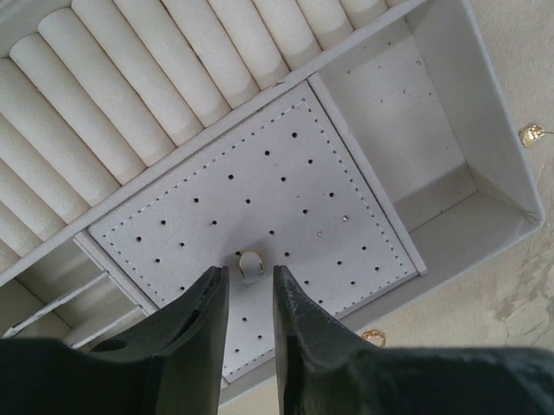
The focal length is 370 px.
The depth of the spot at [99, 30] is 0.125 m.
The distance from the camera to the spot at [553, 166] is 0.237 m.
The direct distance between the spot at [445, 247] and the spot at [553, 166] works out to 0.129 m.
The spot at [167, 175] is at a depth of 0.139 m.
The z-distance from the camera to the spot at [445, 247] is 0.168 m.
